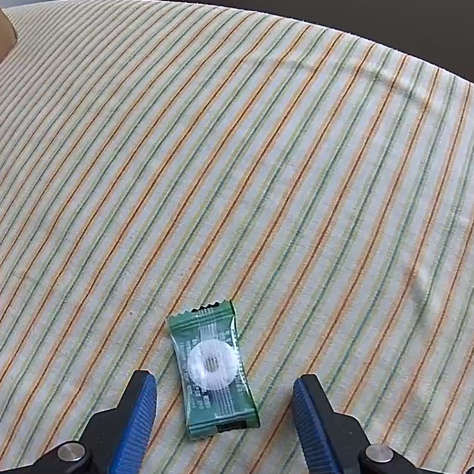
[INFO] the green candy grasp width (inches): 0.9
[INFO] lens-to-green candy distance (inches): 5.2
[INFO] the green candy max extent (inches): 1.8
